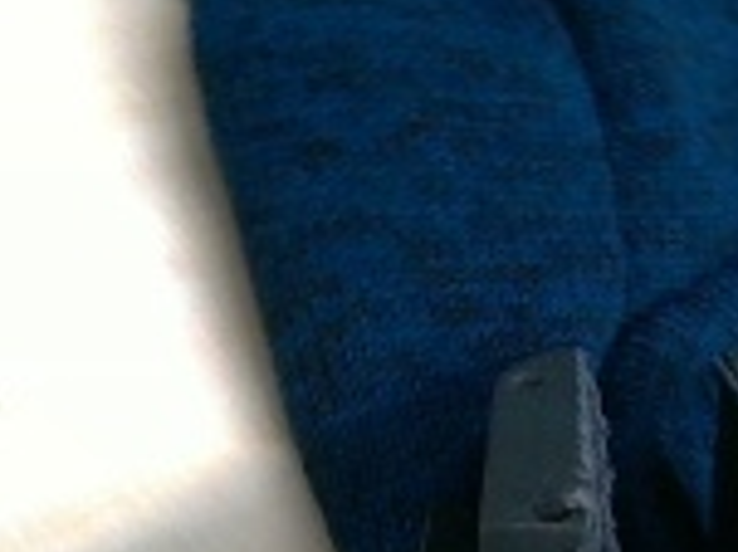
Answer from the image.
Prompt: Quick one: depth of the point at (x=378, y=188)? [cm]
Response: 11.2

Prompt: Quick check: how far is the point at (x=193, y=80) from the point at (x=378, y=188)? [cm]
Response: 2.2

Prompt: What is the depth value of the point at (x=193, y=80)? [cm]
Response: 11.7

